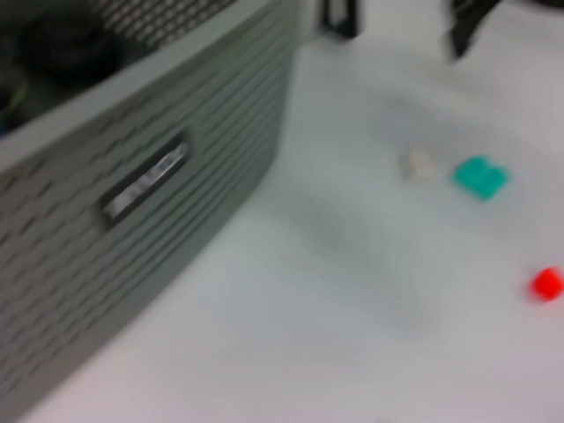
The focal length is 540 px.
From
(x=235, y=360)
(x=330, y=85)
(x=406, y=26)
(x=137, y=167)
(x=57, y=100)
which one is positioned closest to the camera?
(x=137, y=167)

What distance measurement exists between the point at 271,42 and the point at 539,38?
417 millimetres

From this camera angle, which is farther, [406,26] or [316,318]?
[406,26]

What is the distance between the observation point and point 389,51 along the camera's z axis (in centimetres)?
51.7

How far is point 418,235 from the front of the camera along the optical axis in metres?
0.361

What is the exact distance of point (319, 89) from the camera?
0.460 m

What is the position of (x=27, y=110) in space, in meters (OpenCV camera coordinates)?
(-0.179, -0.076, 0.392)

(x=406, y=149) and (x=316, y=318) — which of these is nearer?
(x=316, y=318)

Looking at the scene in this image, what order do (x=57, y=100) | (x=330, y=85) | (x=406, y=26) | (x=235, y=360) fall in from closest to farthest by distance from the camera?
(x=235, y=360) → (x=57, y=100) → (x=330, y=85) → (x=406, y=26)

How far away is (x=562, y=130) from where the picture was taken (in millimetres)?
463

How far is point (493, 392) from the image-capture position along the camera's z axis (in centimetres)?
29.2

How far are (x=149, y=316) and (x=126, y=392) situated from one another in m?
0.043

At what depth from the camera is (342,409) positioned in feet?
0.901

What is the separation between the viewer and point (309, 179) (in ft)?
1.260

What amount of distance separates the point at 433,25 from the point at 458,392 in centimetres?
40.6

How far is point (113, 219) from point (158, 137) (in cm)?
3.8

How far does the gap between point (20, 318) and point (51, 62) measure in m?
0.238

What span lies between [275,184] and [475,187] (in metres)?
0.146

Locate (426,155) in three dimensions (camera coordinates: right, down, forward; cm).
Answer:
(11.4, -4.5, 40.7)

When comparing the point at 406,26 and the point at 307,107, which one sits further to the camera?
the point at 406,26

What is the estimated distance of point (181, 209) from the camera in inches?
10.47

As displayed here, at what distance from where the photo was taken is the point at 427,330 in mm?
312

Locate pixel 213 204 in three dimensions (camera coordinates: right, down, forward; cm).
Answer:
(-3.5, -0.6, 29.9)
